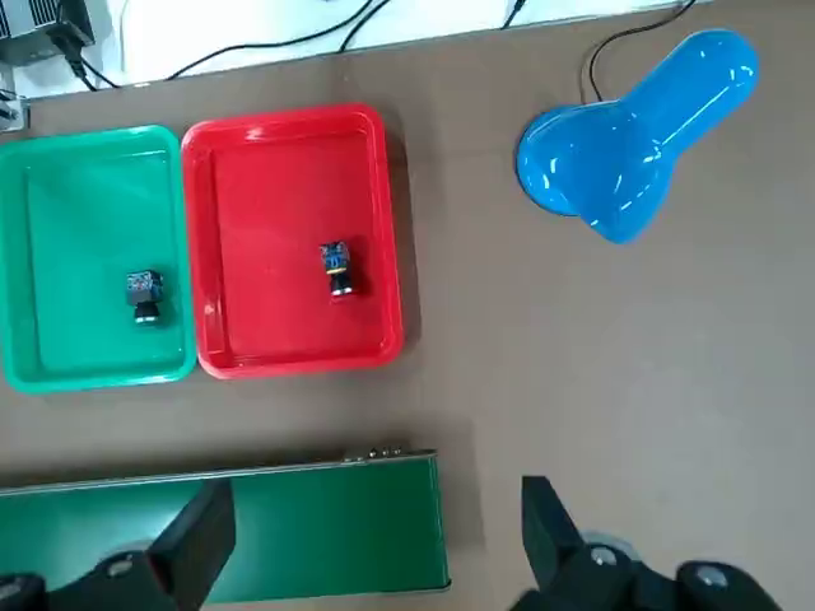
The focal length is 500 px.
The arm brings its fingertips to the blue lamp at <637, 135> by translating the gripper sixteen centimetres to the right, fifteen centimetres up and eighteen centimetres forward.
